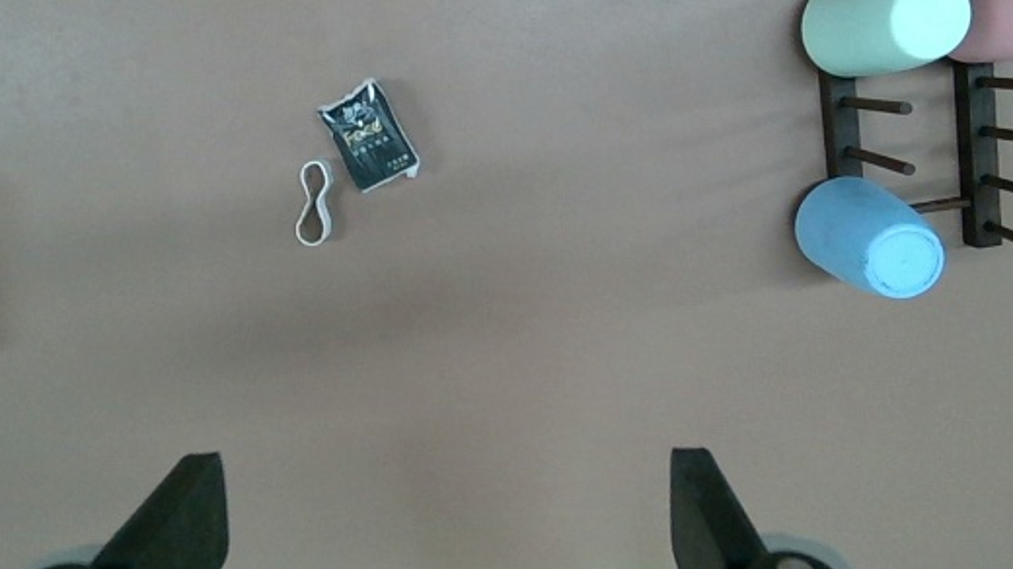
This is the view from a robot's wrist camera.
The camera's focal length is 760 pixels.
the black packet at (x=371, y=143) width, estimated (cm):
5.2
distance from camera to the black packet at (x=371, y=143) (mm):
591
